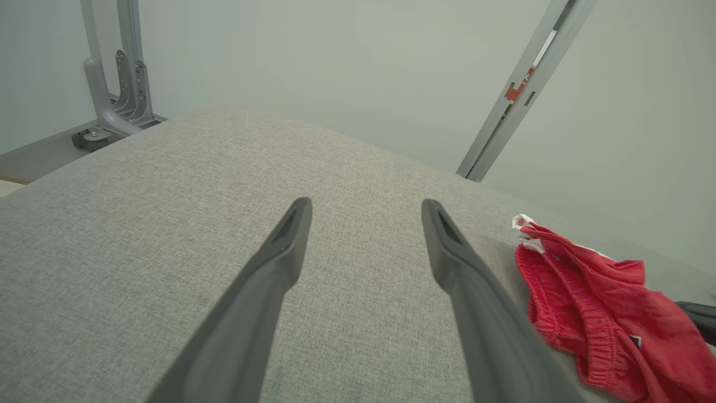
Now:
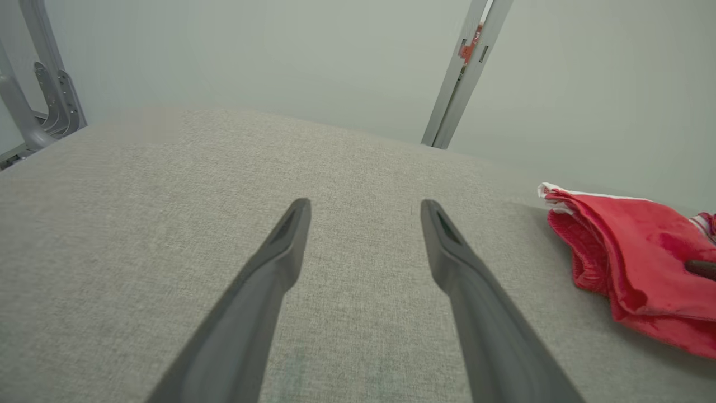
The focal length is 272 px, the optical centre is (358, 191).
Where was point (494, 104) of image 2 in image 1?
[534, 147]
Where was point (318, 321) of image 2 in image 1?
[371, 321]
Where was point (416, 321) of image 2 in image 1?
[453, 336]
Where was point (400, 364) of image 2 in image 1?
[437, 370]
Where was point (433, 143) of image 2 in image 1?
[467, 175]
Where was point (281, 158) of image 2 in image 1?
[340, 173]
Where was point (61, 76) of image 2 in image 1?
[139, 65]
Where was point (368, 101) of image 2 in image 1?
[411, 127]
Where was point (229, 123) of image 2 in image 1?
[294, 134]
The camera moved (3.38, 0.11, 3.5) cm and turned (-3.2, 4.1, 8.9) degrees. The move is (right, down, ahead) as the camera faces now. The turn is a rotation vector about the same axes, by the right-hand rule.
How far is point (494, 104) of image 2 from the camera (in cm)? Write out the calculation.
Match in image 1: (534, 147)
Lens distortion: small
Corrected for the turn = (534, 147) rotated by (3.2, -4.1, -8.9) degrees = (500, 109)
Parallax in x = 500 - 494 = 6 px, too small to triangulate
Estimated depth ≈ 66.2 cm
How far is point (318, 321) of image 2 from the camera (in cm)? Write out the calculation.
Match in image 1: (371, 321)
Lens distortion: small
Corrected for the turn = (371, 321) rotated by (3.2, -4.1, -8.9) degrees = (370, 301)
Parallax in x = 370 - 318 = 52 px
Pixels from centre = 370 - 358 = 12 px
Depth = (focal length × move right - pixels from centre × move ahead) / parallax = (272 × 3.38 - 12 × 3.5) / 52 = (919.36 - 42) / 52 = 877.36 / 52 = 16.9 cm
